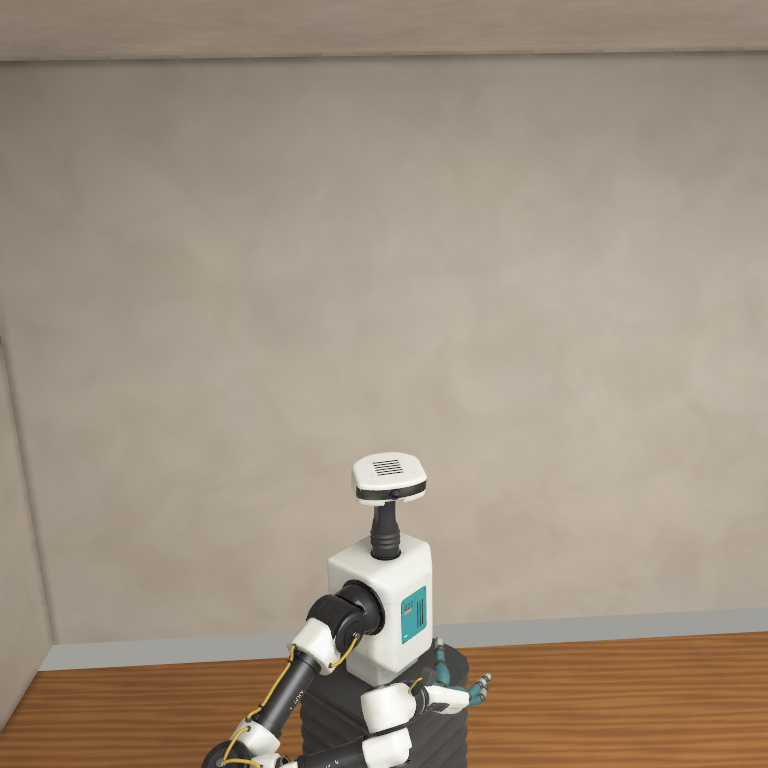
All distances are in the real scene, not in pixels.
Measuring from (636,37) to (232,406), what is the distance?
2243 millimetres

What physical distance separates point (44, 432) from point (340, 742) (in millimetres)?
2328

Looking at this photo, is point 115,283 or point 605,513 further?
point 605,513

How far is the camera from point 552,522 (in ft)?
11.98

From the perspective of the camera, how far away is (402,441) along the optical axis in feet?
11.43

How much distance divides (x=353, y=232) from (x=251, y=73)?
2.491 feet

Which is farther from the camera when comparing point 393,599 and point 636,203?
point 636,203

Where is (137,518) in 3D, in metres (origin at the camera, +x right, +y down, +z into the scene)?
(-1.180, 0.644, 3.515)

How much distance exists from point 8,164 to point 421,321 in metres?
1.86

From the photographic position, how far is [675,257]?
3.31 meters

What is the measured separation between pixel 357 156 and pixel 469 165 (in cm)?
48.1

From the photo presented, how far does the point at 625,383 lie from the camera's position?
3.47 meters

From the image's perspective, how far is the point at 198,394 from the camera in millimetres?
3362

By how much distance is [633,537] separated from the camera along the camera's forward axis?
3.70 meters

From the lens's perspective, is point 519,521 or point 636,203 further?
point 519,521

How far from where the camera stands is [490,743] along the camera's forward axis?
298.9 centimetres

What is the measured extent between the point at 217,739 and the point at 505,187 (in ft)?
8.62

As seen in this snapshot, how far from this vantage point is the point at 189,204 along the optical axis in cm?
312.7

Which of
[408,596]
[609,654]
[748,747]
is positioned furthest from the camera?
[609,654]

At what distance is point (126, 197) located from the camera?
122.23 inches

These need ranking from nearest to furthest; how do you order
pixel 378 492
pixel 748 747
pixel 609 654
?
pixel 378 492
pixel 748 747
pixel 609 654

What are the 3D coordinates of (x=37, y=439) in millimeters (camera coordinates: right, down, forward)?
(-1594, 255, 3377)

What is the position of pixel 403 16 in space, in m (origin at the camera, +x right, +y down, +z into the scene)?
(0.060, -1.125, 2.248)
